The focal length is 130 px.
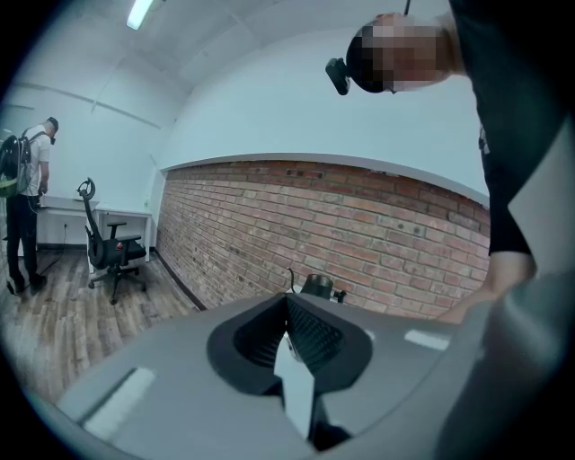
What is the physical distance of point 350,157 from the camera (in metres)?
0.508

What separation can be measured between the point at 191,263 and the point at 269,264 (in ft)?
3.091

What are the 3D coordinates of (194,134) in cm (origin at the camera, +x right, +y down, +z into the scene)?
(-97.0, -100.6, 110.7)

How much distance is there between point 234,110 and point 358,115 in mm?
932

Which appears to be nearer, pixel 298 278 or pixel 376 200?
pixel 376 200

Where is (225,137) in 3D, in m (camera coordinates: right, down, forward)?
(-0.454, -0.679, 0.852)

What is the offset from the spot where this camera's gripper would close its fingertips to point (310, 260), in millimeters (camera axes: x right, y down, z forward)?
(118, 109, 583)

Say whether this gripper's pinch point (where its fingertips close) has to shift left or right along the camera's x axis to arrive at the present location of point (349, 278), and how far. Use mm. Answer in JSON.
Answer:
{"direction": "right", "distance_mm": 296}

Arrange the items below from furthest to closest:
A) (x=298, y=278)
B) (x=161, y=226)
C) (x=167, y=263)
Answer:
(x=161, y=226) > (x=167, y=263) > (x=298, y=278)

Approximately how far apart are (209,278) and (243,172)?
2.998 feet

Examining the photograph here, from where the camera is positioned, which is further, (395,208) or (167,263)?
(167,263)

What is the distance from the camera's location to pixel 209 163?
113.2cm

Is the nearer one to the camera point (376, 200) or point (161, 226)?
point (376, 200)

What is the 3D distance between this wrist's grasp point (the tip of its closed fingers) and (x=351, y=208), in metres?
0.613

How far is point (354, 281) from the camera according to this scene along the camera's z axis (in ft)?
1.942

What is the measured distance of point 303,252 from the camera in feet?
2.334

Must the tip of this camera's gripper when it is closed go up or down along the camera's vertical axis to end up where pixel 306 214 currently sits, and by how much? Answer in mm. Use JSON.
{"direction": "up", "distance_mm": 132}

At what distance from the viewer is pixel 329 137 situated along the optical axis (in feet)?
1.756

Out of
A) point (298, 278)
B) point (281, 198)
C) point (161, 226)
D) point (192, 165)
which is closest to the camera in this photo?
point (298, 278)

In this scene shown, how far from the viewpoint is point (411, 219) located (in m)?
0.494

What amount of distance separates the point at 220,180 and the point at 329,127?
903 mm

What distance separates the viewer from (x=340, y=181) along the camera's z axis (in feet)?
2.108

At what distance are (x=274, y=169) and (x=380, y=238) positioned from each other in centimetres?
70.9

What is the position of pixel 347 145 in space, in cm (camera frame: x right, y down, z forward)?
(26.2, -36.1, 50.2)

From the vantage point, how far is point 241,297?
884 mm

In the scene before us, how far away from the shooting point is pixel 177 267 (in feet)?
4.425

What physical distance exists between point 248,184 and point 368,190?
740 mm
